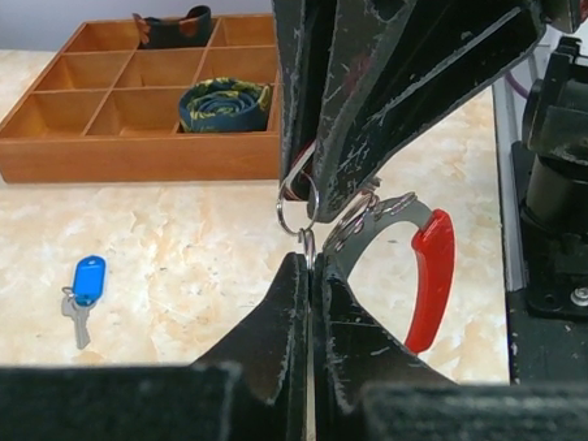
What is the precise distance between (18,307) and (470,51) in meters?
0.40

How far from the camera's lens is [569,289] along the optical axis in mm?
390

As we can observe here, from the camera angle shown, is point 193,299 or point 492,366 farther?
point 193,299

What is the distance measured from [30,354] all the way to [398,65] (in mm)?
361

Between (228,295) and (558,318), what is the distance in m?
0.23

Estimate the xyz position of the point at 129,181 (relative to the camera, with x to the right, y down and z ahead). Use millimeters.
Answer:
(-154, -37, 532)

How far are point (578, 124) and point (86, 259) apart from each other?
37.2cm

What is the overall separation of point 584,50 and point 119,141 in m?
0.37

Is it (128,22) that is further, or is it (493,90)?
(128,22)

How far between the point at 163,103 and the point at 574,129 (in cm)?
38.6

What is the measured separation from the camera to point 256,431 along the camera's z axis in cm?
4.7

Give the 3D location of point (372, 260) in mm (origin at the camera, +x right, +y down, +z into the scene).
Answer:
(61, 31, 437)

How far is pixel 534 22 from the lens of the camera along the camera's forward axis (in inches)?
5.26

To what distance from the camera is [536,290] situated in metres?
0.39

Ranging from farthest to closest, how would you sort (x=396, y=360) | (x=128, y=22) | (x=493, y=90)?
(x=128, y=22)
(x=493, y=90)
(x=396, y=360)

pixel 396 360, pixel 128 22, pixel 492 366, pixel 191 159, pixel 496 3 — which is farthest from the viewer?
pixel 128 22

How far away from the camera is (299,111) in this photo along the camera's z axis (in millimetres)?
140

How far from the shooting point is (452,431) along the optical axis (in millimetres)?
32

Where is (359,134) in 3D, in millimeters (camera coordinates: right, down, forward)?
(17, -22, 142)

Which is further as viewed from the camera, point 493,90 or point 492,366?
point 493,90

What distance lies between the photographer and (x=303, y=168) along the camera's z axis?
14.9cm

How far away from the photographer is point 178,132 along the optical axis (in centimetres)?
51.3

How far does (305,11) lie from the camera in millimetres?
121
